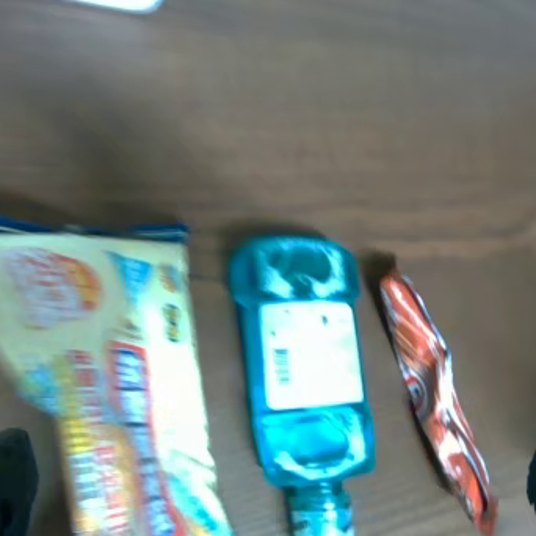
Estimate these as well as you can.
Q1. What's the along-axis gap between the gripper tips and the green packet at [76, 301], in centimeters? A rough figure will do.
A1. 11

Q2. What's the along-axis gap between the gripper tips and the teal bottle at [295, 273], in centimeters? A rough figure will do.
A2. 19

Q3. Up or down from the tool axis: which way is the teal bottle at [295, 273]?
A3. down

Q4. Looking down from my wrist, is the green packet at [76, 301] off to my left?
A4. Yep

